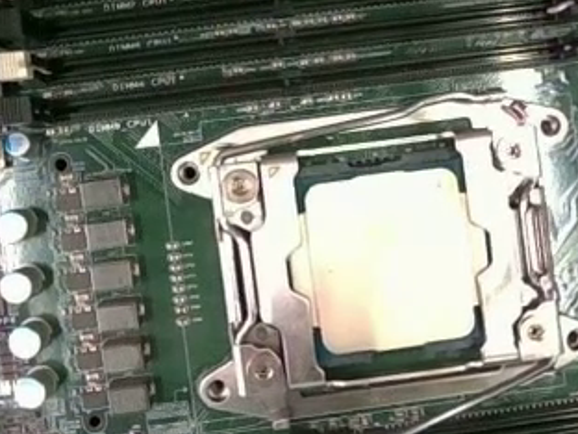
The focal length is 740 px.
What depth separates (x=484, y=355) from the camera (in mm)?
187

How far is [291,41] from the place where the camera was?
0.18m

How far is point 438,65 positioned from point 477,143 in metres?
0.02

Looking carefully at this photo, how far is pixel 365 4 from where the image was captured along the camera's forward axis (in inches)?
7.26

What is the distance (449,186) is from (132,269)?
8.1 cm

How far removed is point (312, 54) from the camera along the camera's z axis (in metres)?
0.18

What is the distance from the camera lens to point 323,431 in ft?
0.62

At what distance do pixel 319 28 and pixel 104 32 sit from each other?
5.4 cm

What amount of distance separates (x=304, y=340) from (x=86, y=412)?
59mm

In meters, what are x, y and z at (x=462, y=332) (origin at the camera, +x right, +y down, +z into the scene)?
(0.043, 0.028, 0.185)

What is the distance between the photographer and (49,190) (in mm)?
186

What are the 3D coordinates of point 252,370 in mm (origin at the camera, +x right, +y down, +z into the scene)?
(-9, 38, 185)

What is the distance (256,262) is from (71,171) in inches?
2.07

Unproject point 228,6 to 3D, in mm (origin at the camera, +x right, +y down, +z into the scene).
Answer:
(-15, -53, 183)

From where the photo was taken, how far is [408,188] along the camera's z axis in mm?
181

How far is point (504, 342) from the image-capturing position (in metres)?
0.19

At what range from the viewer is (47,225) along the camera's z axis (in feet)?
0.61
